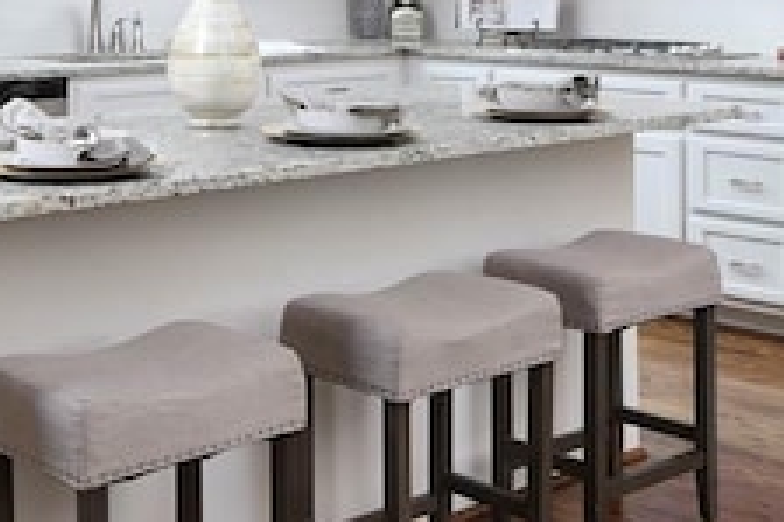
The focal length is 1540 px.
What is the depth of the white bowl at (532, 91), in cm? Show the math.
Edges: (478, 94), (599, 94)
Physical size ~ 25.7 cm
Apparent size = 599 - 478 = 121 px
Distance from the camera = focal length * physical size / apparent size = 1540 * 25.7 / 121 = 327.1 cm
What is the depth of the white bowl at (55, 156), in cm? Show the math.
Edges: (3, 161), (95, 161)
Physical size ~ 14.7 cm
Apparent size = 95 - 3 = 92 px
Distance from the camera = focal length * physical size / apparent size = 1540 * 14.7 / 92 = 246.1 cm
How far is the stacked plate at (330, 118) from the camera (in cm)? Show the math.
Edges: (266, 131), (410, 131)
Physical size ~ 27.3 cm
Apparent size = 410 - 266 = 144 px
Distance from the camera = focal length * physical size / apparent size = 1540 * 27.3 / 144 = 292.0 cm
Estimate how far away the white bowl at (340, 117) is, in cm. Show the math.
Edges: (290, 117), (403, 117)
Physical size ~ 21.4 cm
Apparent size = 403 - 290 = 113 px
Distance from the camera = focal length * physical size / apparent size = 1540 * 21.4 / 113 = 291.6 cm
